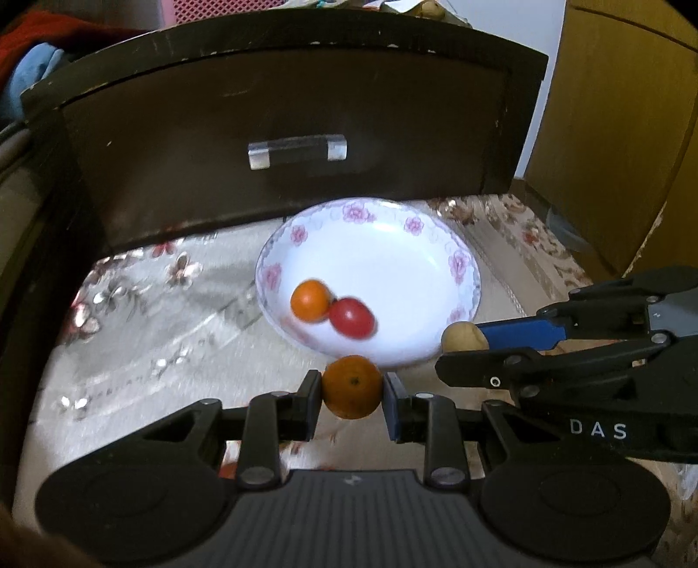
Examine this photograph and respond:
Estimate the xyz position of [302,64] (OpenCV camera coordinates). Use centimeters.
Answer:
(-4.1, -20.2, 21.8)

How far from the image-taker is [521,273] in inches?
11.90

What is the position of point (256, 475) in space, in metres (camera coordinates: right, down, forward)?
(-0.020, 0.037, 0.061)

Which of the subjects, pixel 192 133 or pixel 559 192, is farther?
pixel 559 192

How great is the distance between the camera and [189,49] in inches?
6.92

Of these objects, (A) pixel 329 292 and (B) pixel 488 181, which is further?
(B) pixel 488 181

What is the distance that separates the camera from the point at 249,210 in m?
0.317

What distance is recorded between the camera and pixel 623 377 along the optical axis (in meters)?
0.078

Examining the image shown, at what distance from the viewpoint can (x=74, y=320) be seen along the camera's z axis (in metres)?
0.236

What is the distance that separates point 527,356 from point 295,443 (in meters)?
0.154

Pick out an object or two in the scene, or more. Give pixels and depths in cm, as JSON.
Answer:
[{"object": "orange", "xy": [351, 387], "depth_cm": 13.7}]

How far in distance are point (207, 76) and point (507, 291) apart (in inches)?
13.13

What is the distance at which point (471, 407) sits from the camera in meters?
0.218

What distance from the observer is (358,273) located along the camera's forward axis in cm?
28.6

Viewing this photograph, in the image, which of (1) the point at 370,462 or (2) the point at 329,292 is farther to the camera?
(2) the point at 329,292

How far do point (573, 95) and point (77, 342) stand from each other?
107.9cm

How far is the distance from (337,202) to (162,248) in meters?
0.189

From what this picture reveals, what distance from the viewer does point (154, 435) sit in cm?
6.9
